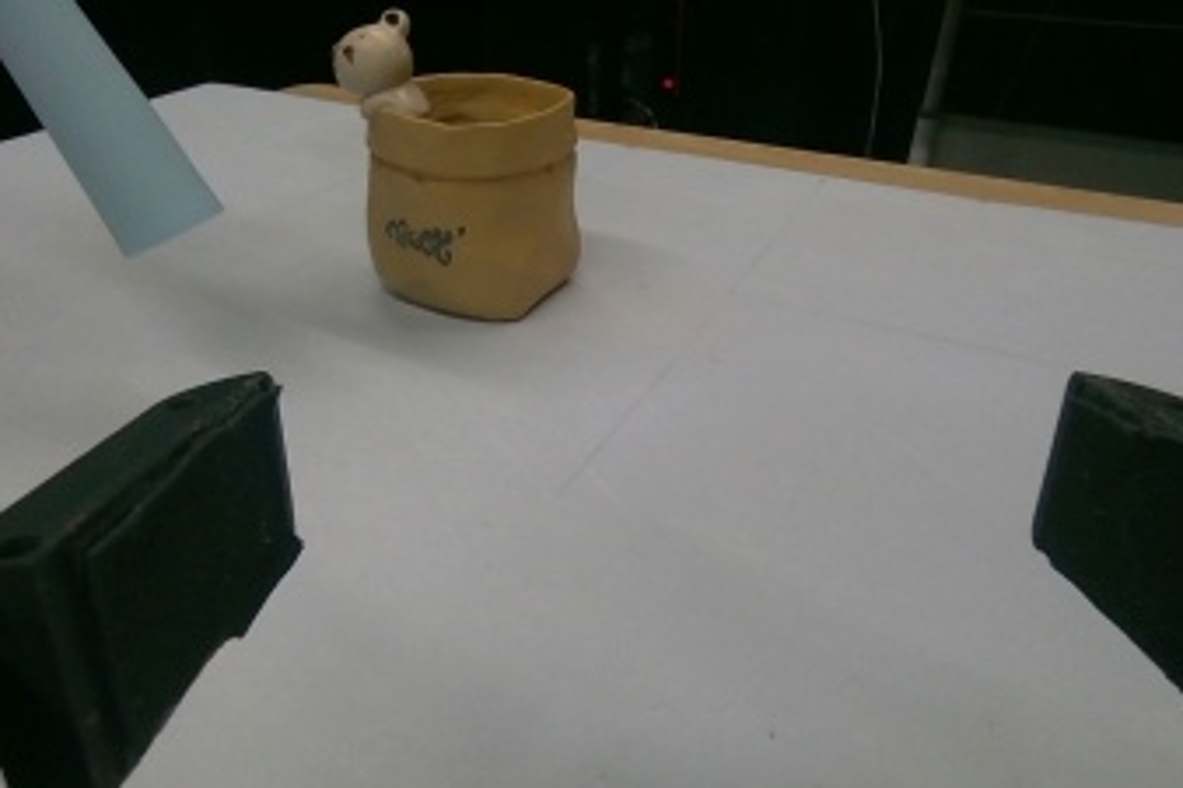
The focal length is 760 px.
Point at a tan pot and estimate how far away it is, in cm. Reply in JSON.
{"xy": [474, 197], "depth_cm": 26.6}
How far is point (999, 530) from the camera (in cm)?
19.9
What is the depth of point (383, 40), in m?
0.259
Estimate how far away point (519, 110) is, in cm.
30.8
